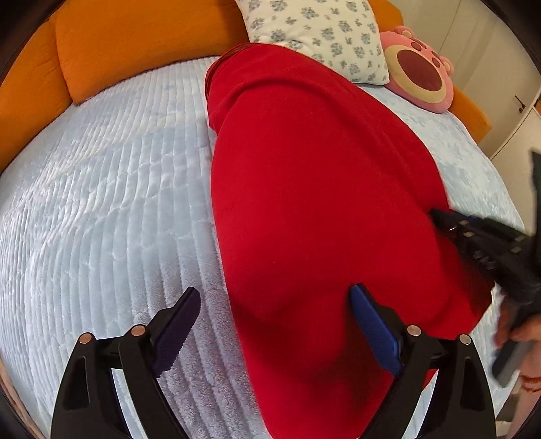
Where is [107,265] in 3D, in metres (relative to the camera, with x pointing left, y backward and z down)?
(0.171, -0.163, 0.034)

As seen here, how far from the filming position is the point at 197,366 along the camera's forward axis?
0.449 ft

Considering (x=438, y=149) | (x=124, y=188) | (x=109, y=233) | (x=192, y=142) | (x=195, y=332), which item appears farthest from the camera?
(x=438, y=149)

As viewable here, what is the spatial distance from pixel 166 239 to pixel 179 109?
0.27 meters

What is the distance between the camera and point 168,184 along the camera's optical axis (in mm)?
217

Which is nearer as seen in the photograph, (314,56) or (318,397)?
(318,397)

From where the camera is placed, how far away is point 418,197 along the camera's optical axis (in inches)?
6.44

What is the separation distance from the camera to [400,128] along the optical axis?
17.8 cm

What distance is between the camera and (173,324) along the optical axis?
82 mm

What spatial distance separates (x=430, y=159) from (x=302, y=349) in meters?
0.24

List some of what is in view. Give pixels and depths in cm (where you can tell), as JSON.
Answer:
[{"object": "red garment", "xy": [314, 202]}, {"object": "floral pillow", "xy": [314, 30]}, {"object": "pale blue bedspread", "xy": [101, 209], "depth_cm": 19.3}]

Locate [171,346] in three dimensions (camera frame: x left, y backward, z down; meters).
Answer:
(0.046, -0.076, 0.052)

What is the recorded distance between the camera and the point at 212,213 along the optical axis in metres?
0.20

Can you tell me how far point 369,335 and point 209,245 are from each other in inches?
6.06

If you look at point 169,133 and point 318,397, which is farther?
point 169,133

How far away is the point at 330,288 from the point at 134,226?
19.9 centimetres

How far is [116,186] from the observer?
0.692 ft

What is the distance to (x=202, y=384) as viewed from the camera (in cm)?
13.0
